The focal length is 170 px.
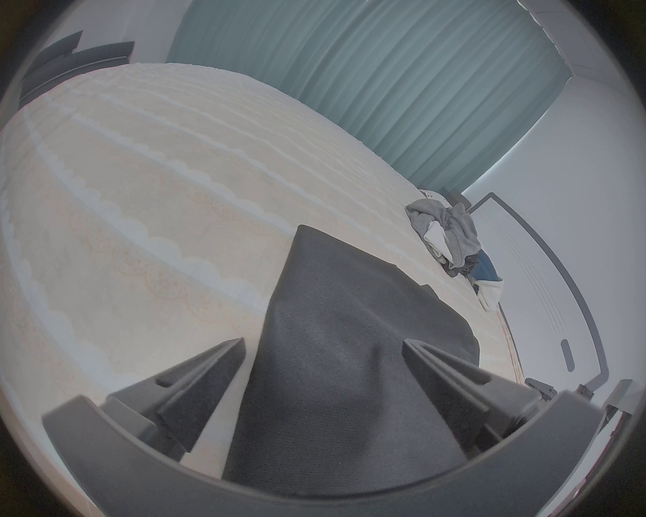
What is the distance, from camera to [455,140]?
107.1 cm

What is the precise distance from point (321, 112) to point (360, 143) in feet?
1.93

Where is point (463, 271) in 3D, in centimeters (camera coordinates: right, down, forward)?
(47.8, 4.3, 49.0)

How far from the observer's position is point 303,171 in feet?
0.81

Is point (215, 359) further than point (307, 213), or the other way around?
point (307, 213)

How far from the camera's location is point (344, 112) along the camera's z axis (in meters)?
1.14

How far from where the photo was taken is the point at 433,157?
1.24m

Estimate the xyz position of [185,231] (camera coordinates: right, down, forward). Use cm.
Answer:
(-9.4, -1.9, 10.1)

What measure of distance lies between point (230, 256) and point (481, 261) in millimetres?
727

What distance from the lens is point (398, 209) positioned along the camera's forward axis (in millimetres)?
431

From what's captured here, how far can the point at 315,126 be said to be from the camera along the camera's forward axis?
537mm

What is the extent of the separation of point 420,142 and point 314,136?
50.97 inches

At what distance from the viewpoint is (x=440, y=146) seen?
1149mm

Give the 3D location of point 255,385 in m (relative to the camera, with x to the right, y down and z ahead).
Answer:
(-0.034, 0.065, 0.074)

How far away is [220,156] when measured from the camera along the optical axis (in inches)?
6.45

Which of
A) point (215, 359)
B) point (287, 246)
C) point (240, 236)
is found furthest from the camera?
point (287, 246)

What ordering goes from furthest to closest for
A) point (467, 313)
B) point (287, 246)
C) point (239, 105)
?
point (467, 313), point (239, 105), point (287, 246)

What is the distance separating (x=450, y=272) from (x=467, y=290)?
16.4 centimetres

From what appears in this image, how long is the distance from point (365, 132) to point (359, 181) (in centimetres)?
123.1

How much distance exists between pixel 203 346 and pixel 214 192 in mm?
124

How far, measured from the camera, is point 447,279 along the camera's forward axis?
35.9cm

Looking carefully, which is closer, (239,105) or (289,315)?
(289,315)

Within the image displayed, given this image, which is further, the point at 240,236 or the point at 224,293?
the point at 240,236
